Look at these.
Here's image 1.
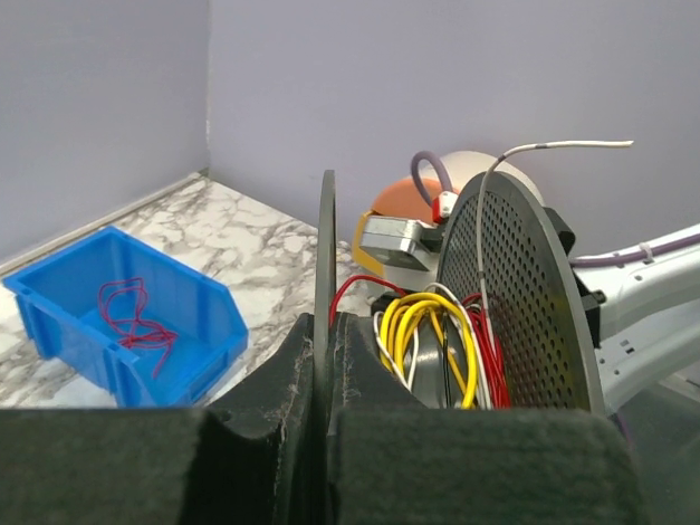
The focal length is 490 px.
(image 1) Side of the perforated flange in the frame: right.
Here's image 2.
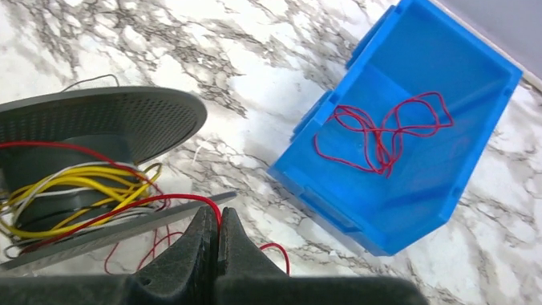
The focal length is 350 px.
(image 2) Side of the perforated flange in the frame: left.
